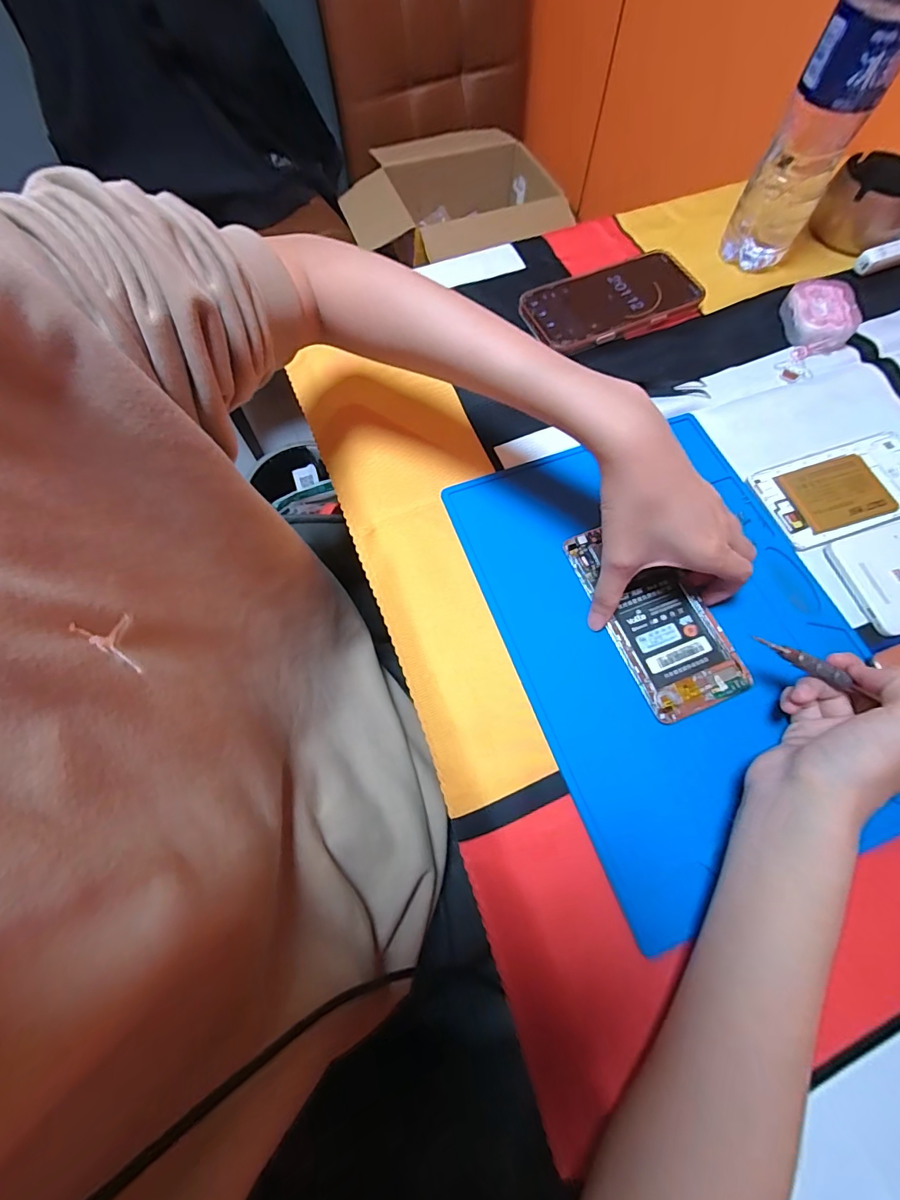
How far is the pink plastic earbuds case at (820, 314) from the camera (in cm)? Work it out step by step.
Opposite edges: (780, 317), (862, 317)
Actual size parallel to the image plane ≈ 7.5 cm
Apparent size = 862 − 780 = 82 px
Focal length ≈ 450 px
Distance = focal length × actual size / apparent size = 450 × 7.5 / 82 = 41.2 cm
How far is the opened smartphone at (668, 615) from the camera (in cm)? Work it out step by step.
Opposite edges: (596, 529), (700, 712)
Actual size parallel to the image plane ≈ 14.6 cm
Apparent size = √((700 − 596)² + (712 − 529)²) = 210 px
Distance = focal length × actual size / apparent size = 450 × 14.6 / 210 = 31.3 cm
